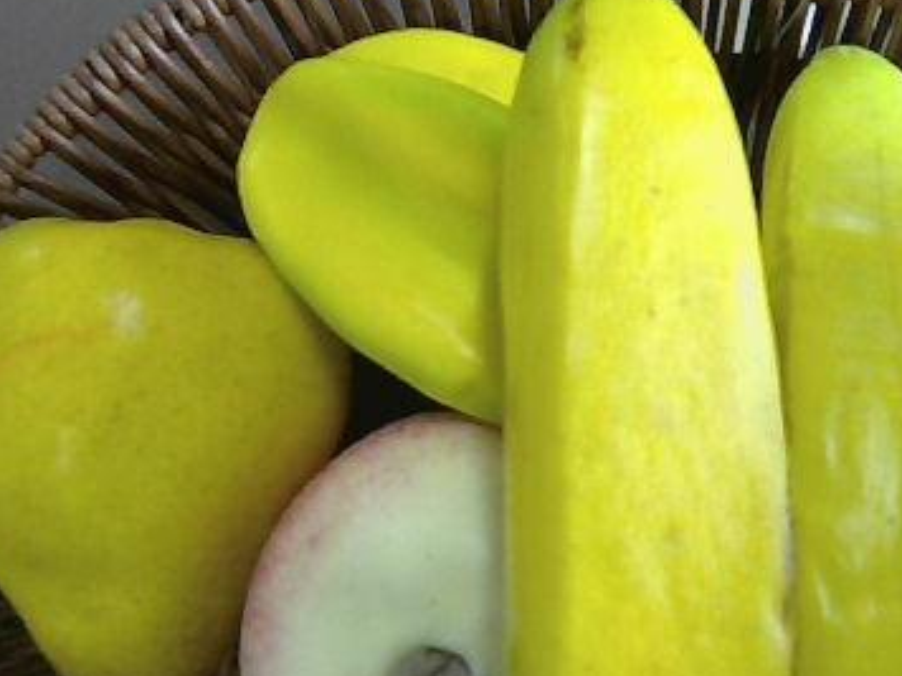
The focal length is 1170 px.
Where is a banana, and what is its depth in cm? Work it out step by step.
Pixel: (647, 674)
Endpoints: (507, 449), (783, 459)
Size in pixels = √((783 − 507)² + (459 − 449)²) = 276 px
True size ≈ 3.6 cm
Depth = focal length × true size / size in pixels = 1170 × 3.6 / 276 = 15.3 cm
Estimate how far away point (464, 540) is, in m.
0.178
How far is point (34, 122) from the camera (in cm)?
23.0
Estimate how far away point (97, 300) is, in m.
0.184
